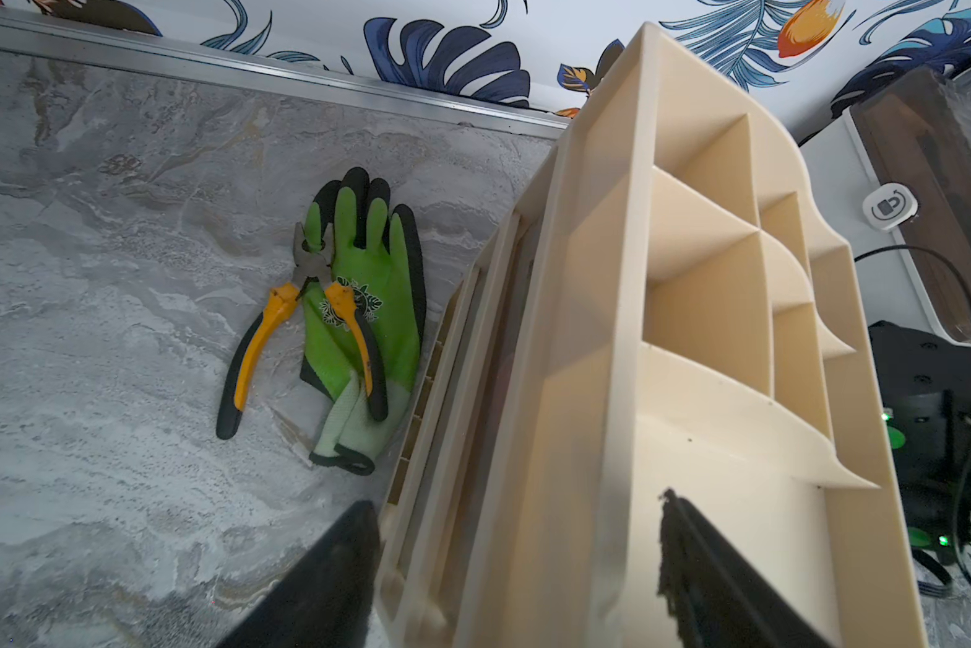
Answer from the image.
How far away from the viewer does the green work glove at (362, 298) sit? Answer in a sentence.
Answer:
The distance between the lens and the green work glove at (362, 298) is 34.7cm.
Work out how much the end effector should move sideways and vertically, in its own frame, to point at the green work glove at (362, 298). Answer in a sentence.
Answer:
In the gripper's frame, pointing the fingers straight at the green work glove at (362, 298) calls for a shift of 13.3cm to the left and 7.5cm down.
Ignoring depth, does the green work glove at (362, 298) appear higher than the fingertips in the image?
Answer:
Yes.
